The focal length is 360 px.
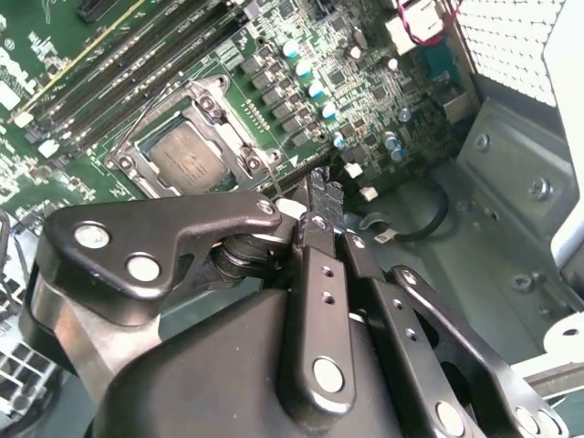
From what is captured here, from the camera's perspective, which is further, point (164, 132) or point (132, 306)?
point (164, 132)

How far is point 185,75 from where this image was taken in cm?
21.0

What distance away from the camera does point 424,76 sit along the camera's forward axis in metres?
0.209

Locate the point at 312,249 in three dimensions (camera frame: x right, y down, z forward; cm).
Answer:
(0.6, 0.9, 10.1)

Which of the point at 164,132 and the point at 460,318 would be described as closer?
the point at 460,318

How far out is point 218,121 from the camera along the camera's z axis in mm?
221

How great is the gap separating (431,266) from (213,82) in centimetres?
15.8

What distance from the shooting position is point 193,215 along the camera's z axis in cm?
9.2

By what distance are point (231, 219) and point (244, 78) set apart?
13.8cm

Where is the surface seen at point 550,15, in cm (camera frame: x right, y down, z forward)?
(7.1, -5.5, 9.7)

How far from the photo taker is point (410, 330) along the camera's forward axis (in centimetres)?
8.7

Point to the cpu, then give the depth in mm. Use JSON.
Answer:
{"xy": [184, 158], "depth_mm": 229}

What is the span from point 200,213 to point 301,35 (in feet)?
0.483

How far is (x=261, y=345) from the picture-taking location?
71 millimetres

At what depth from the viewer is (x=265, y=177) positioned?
0.802ft

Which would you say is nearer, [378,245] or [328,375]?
[328,375]

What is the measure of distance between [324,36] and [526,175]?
12.8 centimetres

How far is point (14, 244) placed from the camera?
26.4cm
